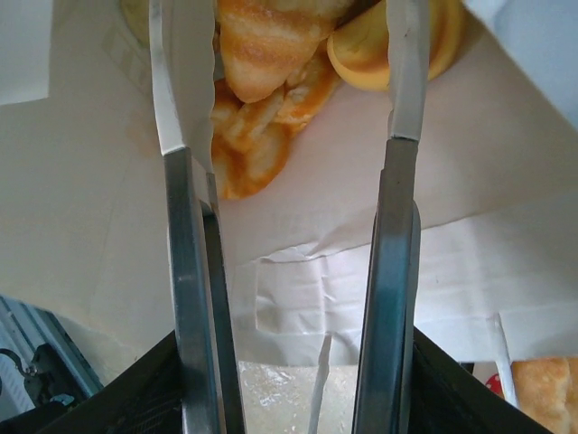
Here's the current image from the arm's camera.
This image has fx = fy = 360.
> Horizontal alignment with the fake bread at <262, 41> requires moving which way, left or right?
Left.
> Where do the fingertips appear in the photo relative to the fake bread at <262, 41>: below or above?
Below.
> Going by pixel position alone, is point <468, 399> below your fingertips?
Yes.
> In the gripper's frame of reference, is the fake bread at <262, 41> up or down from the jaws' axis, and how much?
Up 6.9 cm.
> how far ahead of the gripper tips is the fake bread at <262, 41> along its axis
11.5 cm.
